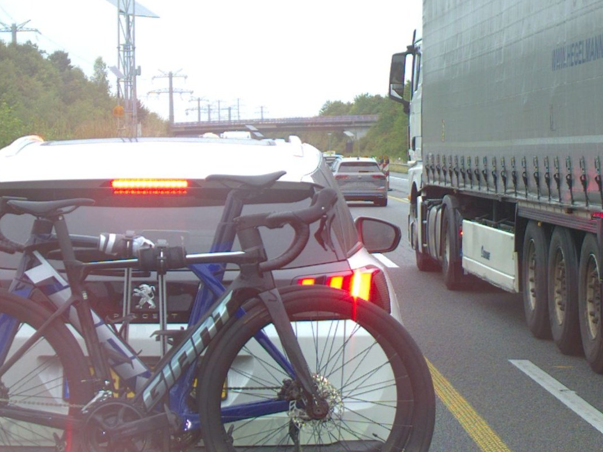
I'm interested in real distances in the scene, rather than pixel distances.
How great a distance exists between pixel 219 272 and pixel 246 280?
0.09 meters

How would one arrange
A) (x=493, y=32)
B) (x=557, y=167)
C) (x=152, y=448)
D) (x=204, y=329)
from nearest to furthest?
(x=152, y=448)
(x=204, y=329)
(x=557, y=167)
(x=493, y=32)

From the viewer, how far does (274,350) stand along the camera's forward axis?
6082 millimetres

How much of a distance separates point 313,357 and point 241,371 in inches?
26.6

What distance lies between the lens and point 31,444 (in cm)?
621

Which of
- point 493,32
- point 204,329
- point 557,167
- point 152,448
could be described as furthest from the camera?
point 493,32

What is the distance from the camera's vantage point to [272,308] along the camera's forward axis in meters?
5.68

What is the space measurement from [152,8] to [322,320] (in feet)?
196

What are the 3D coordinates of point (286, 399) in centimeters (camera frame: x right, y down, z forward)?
(-5, 55, 623)

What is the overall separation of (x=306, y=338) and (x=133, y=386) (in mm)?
635

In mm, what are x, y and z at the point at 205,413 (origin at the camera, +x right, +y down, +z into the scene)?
(-286, 552, 5805)

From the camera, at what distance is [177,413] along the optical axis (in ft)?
18.7

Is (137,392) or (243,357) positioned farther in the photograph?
(137,392)

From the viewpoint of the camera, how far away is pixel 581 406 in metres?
11.9

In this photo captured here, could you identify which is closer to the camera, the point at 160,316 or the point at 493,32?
the point at 160,316

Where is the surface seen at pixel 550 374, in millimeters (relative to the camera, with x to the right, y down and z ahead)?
(1728, 1024, 13617)

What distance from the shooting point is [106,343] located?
5.70 metres

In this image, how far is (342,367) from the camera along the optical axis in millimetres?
6205

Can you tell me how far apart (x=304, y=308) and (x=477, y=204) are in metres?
15.8

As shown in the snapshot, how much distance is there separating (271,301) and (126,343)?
683 mm

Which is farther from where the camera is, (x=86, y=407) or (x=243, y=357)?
(x=86, y=407)

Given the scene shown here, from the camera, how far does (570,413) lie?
11550mm

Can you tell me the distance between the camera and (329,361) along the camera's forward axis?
612 centimetres
